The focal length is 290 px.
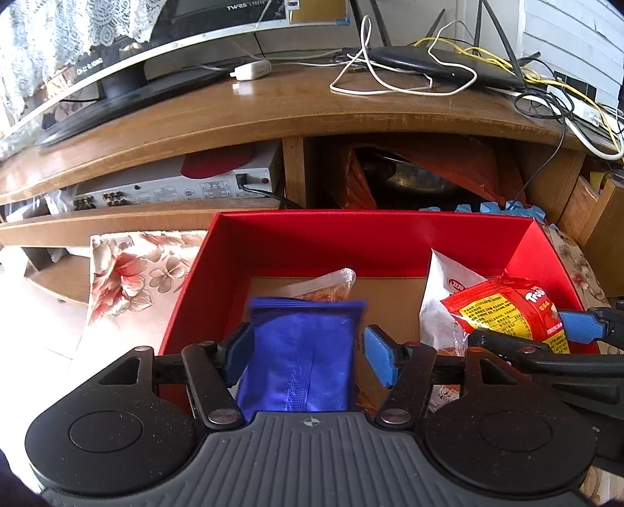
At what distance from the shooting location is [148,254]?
0.291 m

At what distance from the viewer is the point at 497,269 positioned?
9.61 inches

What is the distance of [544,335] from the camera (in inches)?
4.68

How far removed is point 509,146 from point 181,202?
535 millimetres

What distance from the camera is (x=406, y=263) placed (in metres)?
0.245

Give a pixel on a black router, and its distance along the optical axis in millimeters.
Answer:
(448, 68), 277 millimeters

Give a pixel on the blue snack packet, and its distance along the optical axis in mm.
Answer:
(300,351), 127 mm

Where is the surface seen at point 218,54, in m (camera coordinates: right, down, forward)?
(-0.207, -0.462, 0.500)

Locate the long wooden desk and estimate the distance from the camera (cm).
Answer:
(272, 113), 22.2 cm

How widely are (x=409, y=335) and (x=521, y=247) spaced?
0.137 meters

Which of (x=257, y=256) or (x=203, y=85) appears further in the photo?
(x=203, y=85)

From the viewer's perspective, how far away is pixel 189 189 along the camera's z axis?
29.4 centimetres

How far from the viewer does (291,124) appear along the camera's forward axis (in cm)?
21.4

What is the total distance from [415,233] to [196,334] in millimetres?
179

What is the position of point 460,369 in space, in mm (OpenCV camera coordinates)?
(51, 36, 86)

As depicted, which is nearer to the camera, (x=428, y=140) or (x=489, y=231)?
(x=489, y=231)

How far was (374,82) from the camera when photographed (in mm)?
285

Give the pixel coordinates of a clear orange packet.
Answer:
(327,284)

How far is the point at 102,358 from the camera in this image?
20.6 cm

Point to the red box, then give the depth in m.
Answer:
[371,238], 0.229 m

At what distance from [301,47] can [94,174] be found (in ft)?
1.640

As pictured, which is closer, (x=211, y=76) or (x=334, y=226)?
(x=334, y=226)
